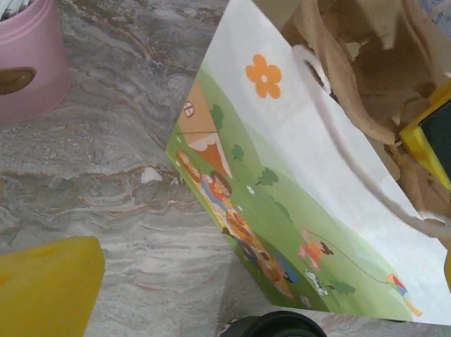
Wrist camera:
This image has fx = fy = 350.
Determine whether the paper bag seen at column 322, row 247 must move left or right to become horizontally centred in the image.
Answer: left
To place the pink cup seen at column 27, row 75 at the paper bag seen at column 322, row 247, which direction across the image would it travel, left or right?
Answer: right
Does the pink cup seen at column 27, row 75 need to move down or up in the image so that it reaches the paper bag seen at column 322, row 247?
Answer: down
